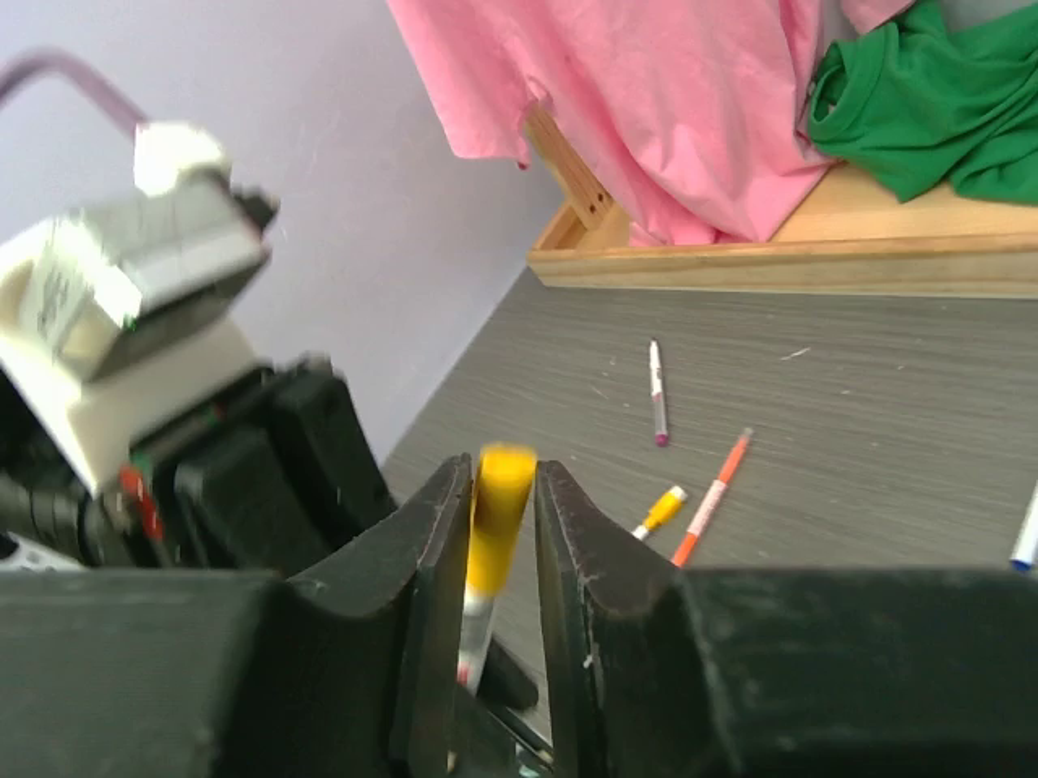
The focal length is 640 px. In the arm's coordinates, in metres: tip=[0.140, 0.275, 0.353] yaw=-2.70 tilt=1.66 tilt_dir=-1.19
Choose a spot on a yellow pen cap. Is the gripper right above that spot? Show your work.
Yellow pen cap: at (506, 470)
Going straight down, the gripper lands at: (500, 472)
Error right in the image: about 0.006 m
Error up in the image: about -0.006 m
Image right, in the arm's axes = (cos(yaw), sin(yaw)) = (cos(-2.70), sin(-2.70)) = (-0.904, -0.427)
Image up, in the arm's axes = (-sin(yaw), cos(yaw)) = (0.427, -0.904)
Move = error right * image right + error up * image up = 0.006 * (-0.904, -0.427) + (-0.006) * (0.427, -0.904) = (-0.008, 0.003) m
New position = tip + move = (0.140, 0.275) + (-0.008, 0.003) = (0.132, 0.278) m
Length of the move = sqrt((-0.008)^2 + 0.003^2) = 0.009 m
Lined up (within 0.02 m)? 0.009 < 0.02, so yes
